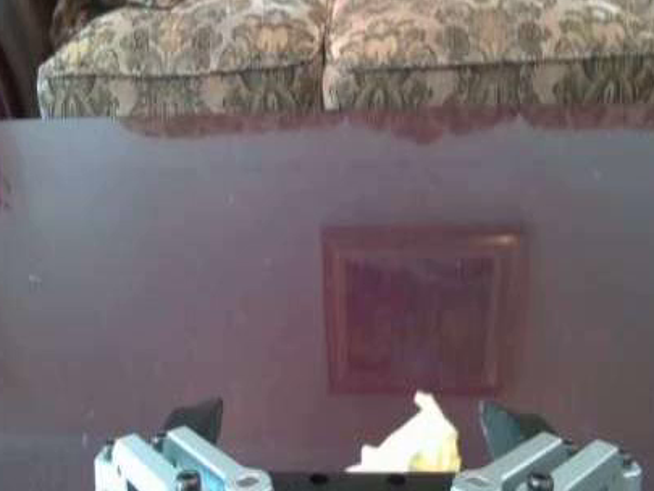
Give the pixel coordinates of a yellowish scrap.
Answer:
(409,438)

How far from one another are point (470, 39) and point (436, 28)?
0.06m

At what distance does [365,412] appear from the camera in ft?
0.95

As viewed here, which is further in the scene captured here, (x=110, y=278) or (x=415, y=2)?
(x=415, y=2)

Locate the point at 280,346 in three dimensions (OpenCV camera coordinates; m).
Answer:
(-0.029, 0.047, 0.327)

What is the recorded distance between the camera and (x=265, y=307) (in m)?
0.35

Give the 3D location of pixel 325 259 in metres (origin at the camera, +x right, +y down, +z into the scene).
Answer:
(-0.001, 0.007, 0.387)

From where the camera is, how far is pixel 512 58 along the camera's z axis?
851 millimetres

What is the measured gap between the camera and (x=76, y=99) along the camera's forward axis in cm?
94.6

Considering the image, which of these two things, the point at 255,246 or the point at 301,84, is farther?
the point at 301,84

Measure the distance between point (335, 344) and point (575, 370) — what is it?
14.0cm

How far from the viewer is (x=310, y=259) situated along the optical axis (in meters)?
0.39

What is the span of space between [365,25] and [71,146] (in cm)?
58.5

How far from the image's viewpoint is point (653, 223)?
0.40m

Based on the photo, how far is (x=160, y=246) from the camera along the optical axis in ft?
1.33

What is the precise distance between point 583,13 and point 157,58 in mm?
744

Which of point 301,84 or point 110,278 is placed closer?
point 110,278

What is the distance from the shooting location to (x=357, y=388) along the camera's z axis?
300mm
